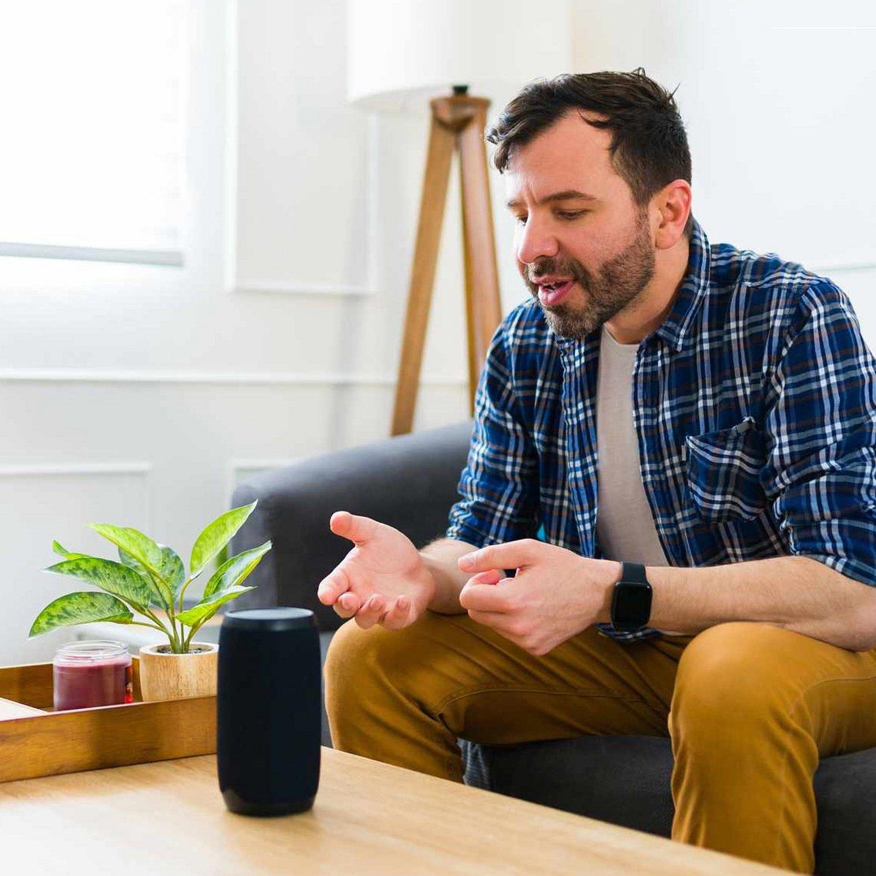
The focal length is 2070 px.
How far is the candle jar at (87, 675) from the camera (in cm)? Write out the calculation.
Edge pixels: (52, 675), (129, 675)
Physical size ≈ 6.2 cm
Apparent size = 129 − 52 = 77 px
Distance from the camera = focal length × physical size / apparent size = 2070 × 6.2 / 77 = 166.7 cm
